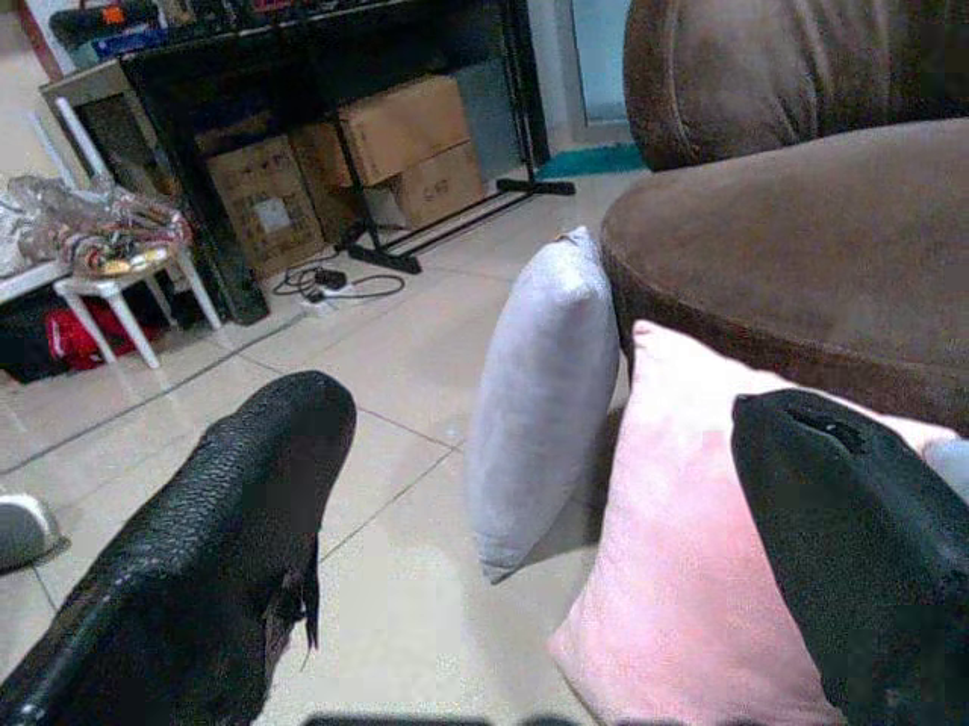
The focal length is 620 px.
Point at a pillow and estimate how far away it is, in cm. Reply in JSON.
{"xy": [553, 354], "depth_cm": 66.6}
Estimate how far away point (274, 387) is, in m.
0.09
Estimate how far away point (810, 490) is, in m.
0.08
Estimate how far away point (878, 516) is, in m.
0.07
